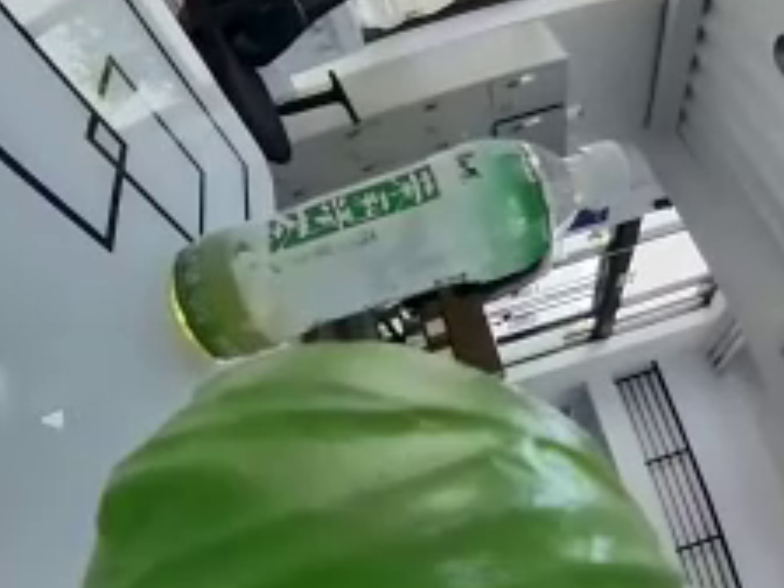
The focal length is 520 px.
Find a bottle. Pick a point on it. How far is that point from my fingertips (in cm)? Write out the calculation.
Where the fingertips would meet: pixel (449, 578), depth ≈ 11.0 cm
Bottle: pixel (470, 218), depth ≈ 22.1 cm
Forward = object depth - fingertip depth = 22.1 - 11.0 = 11.1 cm
Right of the fingertips ≈ 1.6 cm
Down from the fingertips ≈ -10.4 cm
Straight-line distance = sqrt(forward^2 + right^2 + down^2) = sqrt(11.1^2 + 1.6^2 + (-10.4)^2) = 15.3 cm
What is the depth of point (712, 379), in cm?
580.5
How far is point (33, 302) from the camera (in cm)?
15.3
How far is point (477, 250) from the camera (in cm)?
22.5
